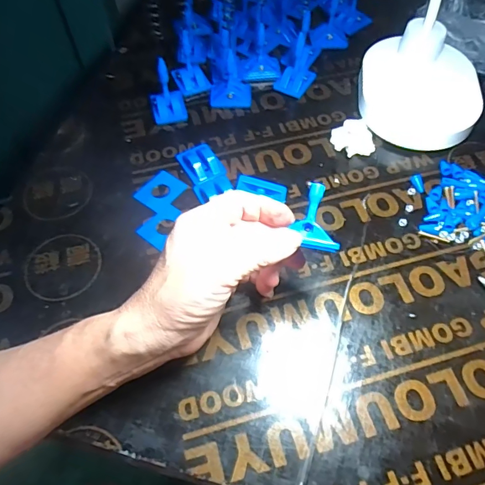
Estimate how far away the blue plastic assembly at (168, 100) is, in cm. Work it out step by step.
Edges: (159, 58), (172, 124)
Actual size: about 7.0 cm
Size in the image = sqrt((172 - 159)^2 + (124 - 58)^2) = 67 px
Focal length: about 430 px
Distance = focal length * actual size / size in the image = 430 * 7.0 / 67 = 44.9 cm
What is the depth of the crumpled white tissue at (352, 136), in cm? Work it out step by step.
Edges: (329, 139), (372, 139)
Actual size: about 4.3 cm
Size in the image = 372 - 329 = 43 px
Distance = focal length * actual size / size in the image = 430 * 4.3 / 43 = 43.0 cm
